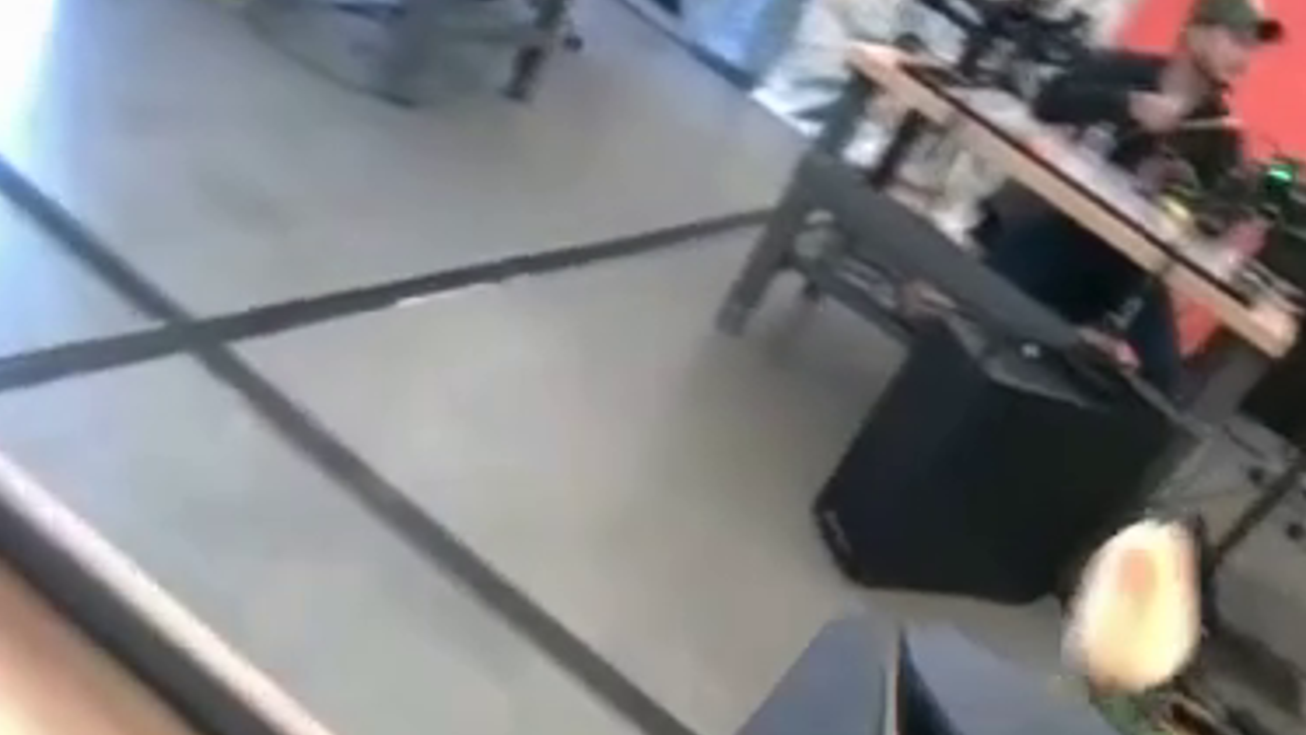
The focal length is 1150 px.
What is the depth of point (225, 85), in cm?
279.9
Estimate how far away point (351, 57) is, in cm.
324.8
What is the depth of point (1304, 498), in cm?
386.3
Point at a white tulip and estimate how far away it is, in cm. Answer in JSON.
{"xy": [1132, 628], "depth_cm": 32.9}
